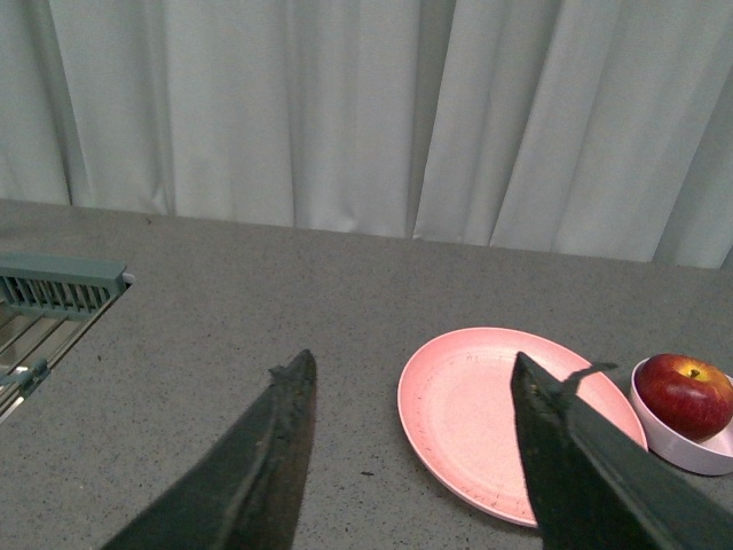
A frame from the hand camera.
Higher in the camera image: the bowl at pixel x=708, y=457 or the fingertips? the fingertips
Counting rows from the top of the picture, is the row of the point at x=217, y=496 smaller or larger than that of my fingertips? larger
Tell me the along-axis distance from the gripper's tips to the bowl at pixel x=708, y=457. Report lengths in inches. 7.5in
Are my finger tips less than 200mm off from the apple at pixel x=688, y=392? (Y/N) N
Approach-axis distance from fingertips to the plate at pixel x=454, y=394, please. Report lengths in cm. 27.2cm
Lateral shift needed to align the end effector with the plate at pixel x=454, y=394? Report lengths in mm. right: 81mm
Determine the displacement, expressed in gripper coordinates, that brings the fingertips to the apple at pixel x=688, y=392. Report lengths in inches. right: 11.1in, down: 8.9in and forward: 8.9in
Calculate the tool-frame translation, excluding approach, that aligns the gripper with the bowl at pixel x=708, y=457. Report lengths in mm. right: 293mm and down: 269mm
